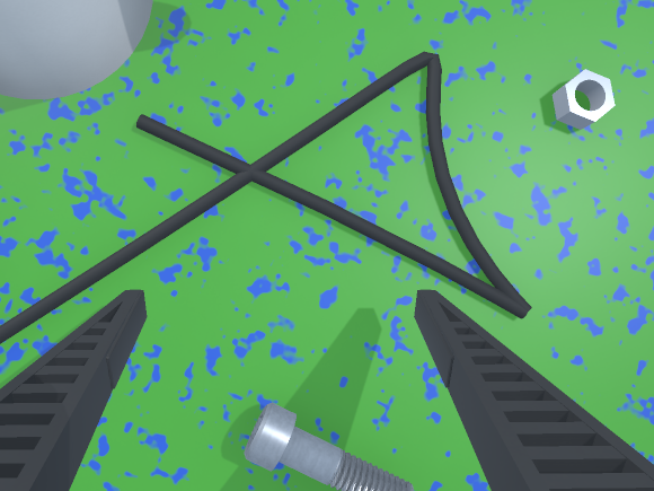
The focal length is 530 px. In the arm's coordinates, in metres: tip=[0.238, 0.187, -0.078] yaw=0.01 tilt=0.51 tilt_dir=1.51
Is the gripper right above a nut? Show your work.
Nut: at (594, 95)
Where the gripper would land: (279, 304)
Offset right in the image ≈ 0.110 m
Offset up in the image ≈ 0.073 m
Image right, in the arm's axes = (cos(yaw), sin(yaw)) = (cos(0.01), sin(0.01)) = (1.000, 0.010)
Image up, in the arm's axes = (-sin(yaw), cos(yaw)) = (-0.010, 1.000)
Move = offset right * image right + offset up * image up = 0.110 * (1.000, 0.010) + 0.073 * (-0.010, 1.000) = (0.109, 0.074) m
Target = tip + move = (0.238, 0.187) + (0.109, 0.074) = (0.347, 0.261) m
Length of the move = sqrt(0.109^2 + 0.074^2) = 0.132 m
Lined up (within 0.02 m)? 0.132 >= 0.02, so no
